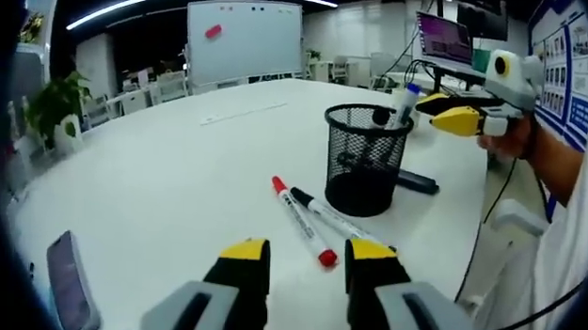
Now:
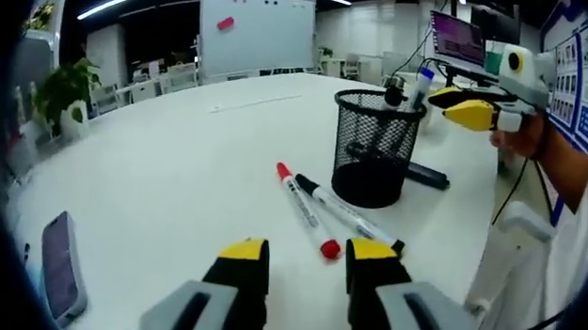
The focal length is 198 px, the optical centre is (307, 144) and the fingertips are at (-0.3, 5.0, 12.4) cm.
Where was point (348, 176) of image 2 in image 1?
[341, 186]
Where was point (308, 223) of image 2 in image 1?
[305, 234]
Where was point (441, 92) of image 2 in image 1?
[428, 99]
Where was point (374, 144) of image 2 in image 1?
[365, 156]
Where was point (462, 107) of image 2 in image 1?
[449, 115]
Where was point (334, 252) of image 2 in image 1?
[331, 260]
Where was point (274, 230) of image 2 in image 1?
[272, 237]
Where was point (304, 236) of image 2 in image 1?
[301, 246]
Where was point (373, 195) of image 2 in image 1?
[365, 204]
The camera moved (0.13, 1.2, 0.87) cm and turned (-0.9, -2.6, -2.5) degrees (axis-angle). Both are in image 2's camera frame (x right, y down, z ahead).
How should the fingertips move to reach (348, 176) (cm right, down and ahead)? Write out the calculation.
Same point in image 1: (341, 186)
Lens distortion: too large to triangulate
Depth by eye ~ 18.2 cm
Right of the camera = (x - centre x) * depth / focal length = (348 - 307) * 18.2 / 198 = 3.8 cm
Down from the camera = (y - centre y) * depth / focal length = (176 - 144) * 18.2 / 198 = 2.9 cm
Offset = (right, down, depth) - fingertips = (3.8, 2.9, 18.2) - (-0.3, 5.0, 12.4) = (4.1, -2.1, 5.8) cm
Between the fingers? no
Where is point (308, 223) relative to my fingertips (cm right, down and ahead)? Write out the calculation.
Same point in image 1: (305, 234)
Lens distortion: small
Without the rotation = (305, 234) rotated by (0.9, 2.6, 2.5) degrees = (310, 230)
Disparity in y = 230 - 223 = 7 px, too small to triangulate
Depth by eye ~ 15.8 cm
Right of the camera ~ 0.1 cm
Down from the camera ~ 6.7 cm
Offset = (right, down, depth) - fingertips = (0.1, 6.7, 15.8) - (-0.3, 5.0, 12.4) = (0.4, 1.7, 3.4) cm
Between the fingers? no
